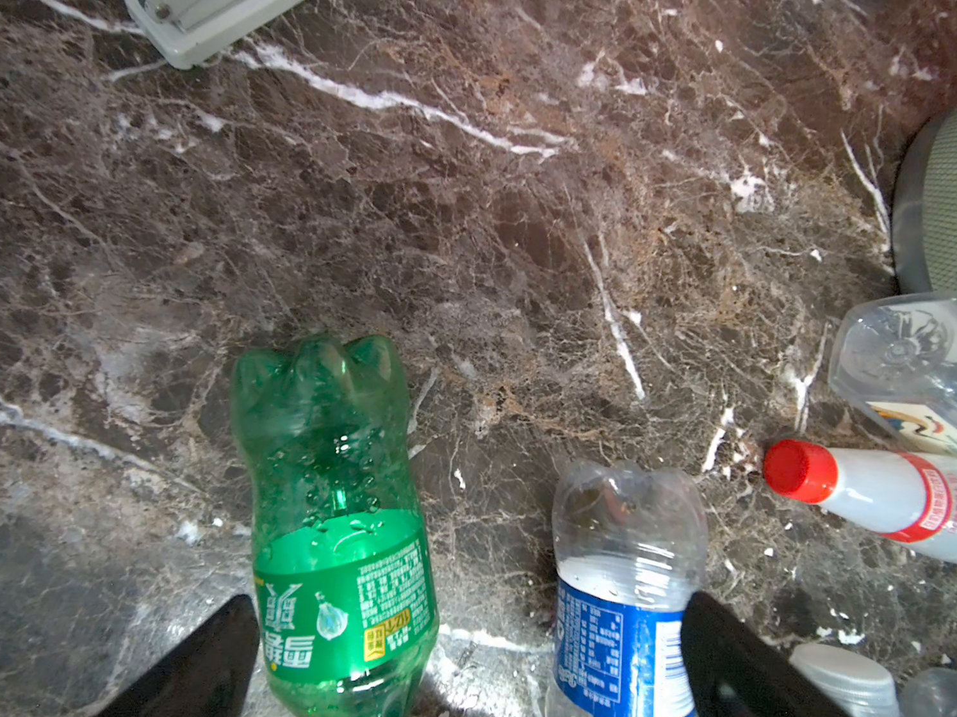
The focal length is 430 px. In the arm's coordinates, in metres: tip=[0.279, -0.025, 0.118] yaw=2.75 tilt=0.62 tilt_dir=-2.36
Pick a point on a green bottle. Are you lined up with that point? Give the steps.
Green bottle: pixel (328, 519)
Spot straight below the gripper: (416, 546)
Gap right in the image ≈ -0.029 m
Gap up in the image ≈ 0.012 m
Image right, in the arm's axes = (cos(yaw), sin(yaw)) = (cos(2.75), sin(2.75)) = (-0.924, 0.382)
Image up, in the arm's axes = (-sin(yaw), cos(yaw)) = (-0.382, -0.924)
Move = gap right · image right + gap up · image up = -0.029 · (-0.924, 0.382) + 0.012 · (-0.382, -0.924) = (0.022, -0.022) m
Target = tip + move = (0.279, -0.025) + (0.022, -0.022) = (0.301, -0.047) m
Length of the move = √(0.022² + (-0.022)²) = 0.031 m
Lined up (within 0.02 m)? 0.031 ≥ 0.02, so no
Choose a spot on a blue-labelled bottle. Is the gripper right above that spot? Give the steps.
Blue-labelled bottle: pixel (620, 599)
Spot straight below the gripper: (416, 546)
Gap right in the image ≈ 0.078 m
Gap up in the image ≈ -0.024 m
Image right, in the arm's axes = (cos(yaw), sin(yaw)) = (cos(2.75), sin(2.75)) = (-0.924, 0.382)
Image up, in the arm's axes = (-sin(yaw), cos(yaw)) = (-0.382, -0.924)
Move = gap right · image right + gap up · image up = 0.078 · (-0.924, 0.382) + (-0.024) · (-0.382, -0.924) = (-0.063, 0.052) m
Target = tip + move = (0.279, -0.025) + (-0.063, 0.052) = (0.216, 0.027) m
Length of the move = √((-0.063)² + 0.052²) = 0.082 m
Lined up (within 0.02 m)? 0.082 ≥ 0.02, so no
